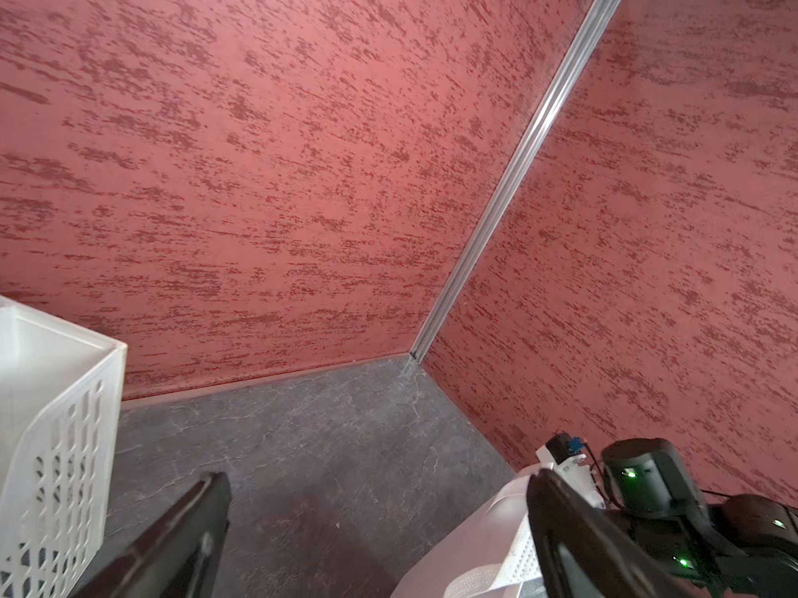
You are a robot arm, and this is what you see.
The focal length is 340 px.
lateral gap from the fingertips to the white perforated plastic basket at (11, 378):
28.4 cm left.
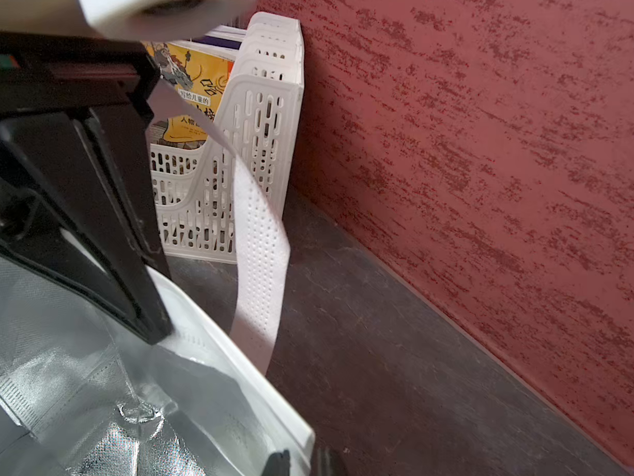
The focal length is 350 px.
lateral gap from the fingertips to the white strip at (259, 233):
1.8 cm left.
